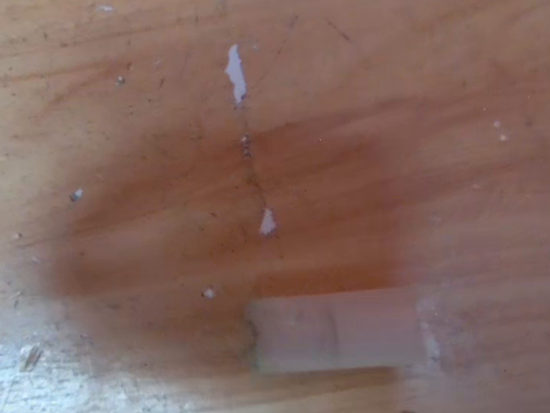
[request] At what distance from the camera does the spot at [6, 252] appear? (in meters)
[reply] approximately 0.120 meters
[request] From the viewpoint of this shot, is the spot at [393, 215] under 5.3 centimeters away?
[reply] no
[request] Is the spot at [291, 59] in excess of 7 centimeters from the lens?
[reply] yes
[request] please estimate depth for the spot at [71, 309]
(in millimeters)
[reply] approximately 123 millimeters
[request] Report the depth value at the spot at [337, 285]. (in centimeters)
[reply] approximately 12.7 centimeters
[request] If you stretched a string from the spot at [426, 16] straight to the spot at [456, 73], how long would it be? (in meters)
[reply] approximately 0.013 meters
